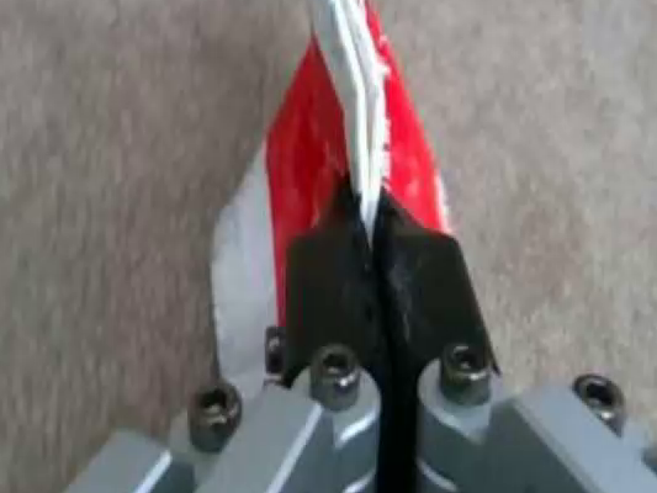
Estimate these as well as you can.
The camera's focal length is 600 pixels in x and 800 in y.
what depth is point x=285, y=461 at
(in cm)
The depth is 7.5 centimeters.
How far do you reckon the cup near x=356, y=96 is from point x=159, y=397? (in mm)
About 73 millimeters apart.
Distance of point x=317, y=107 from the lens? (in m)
That's 0.152 meters.
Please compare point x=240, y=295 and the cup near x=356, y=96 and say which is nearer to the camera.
That would be the cup near x=356, y=96.
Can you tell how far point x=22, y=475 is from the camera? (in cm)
Its depth is about 12.3 centimeters.
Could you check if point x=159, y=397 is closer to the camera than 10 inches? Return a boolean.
true
